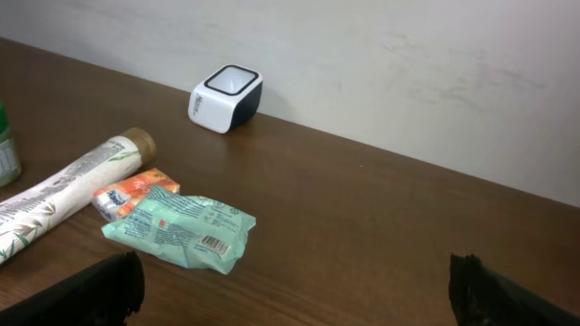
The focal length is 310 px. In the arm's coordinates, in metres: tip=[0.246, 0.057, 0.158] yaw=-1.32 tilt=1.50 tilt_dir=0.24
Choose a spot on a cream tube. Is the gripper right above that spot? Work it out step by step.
Cream tube: at (18, 219)
Going straight down, the gripper lands: below the picture
Gap right in the picture ≈ -0.213 m
Gap up in the picture ≈ 0.140 m
Picture right, in the arm's axes = (cos(yaw), sin(yaw)) = (cos(-1.32), sin(-1.32)) = (0.248, -0.969)
Picture up, in the arm's axes = (-sin(yaw), cos(yaw)) = (0.969, 0.248)
Move = gap right * picture right + gap up * picture up = -0.213 * (0.248, -0.969) + 0.140 * (0.969, 0.248) = (0.083, 0.241) m
Goal = tip + move = (0.246, 0.057) + (0.083, 0.241) = (0.329, 0.298) m
Distance to move = sqrt(0.083^2 + 0.241^2) = 0.255 m
Lined up (within 0.02 m)? 0.255 >= 0.02, so no
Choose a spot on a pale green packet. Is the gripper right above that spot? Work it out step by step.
Pale green packet: at (187, 228)
Going straight down, the gripper lands: below the picture
Gap right in the picture ≈ -0.072 m
Gap up in the picture ≈ 0.156 m
Picture right, in the arm's axes = (cos(yaw), sin(yaw)) = (cos(-1.32), sin(-1.32)) = (0.248, -0.969)
Picture up, in the arm's axes = (-sin(yaw), cos(yaw)) = (0.969, 0.248)
Move = gap right * picture right + gap up * picture up = -0.072 * (0.248, -0.969) + 0.156 * (0.969, 0.248) = (0.133, 0.108) m
Goal = tip + move = (0.246, 0.057) + (0.133, 0.108) = (0.379, 0.165) m
Distance to move = sqrt(0.133^2 + 0.108^2) = 0.171 m
Lined up (within 0.02 m)? 0.171 >= 0.02, so no
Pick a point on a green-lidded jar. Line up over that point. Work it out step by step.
Green-lidded jar: at (1, 163)
Going straight down, the gripper lands: below the picture
Gap right in the picture ≈ -0.279 m
Gap up in the picture ≈ 0.209 m
Picture right, in the arm's axes = (cos(yaw), sin(yaw)) = (cos(-1.32), sin(-1.32)) = (0.248, -0.969)
Picture up, in the arm's axes = (-sin(yaw), cos(yaw)) = (0.969, 0.248)
Move = gap right * picture right + gap up * picture up = -0.279 * (0.248, -0.969) + 0.209 * (0.969, 0.248) = (0.133, 0.322) m
Goal = tip + move = (0.246, 0.057) + (0.133, 0.322) = (0.379, 0.379) m
Distance to move = sqrt(0.133^2 + 0.322^2) = 0.348 m
Lined up before moving (within 0.02 m)? 0.348 >= 0.02, so no
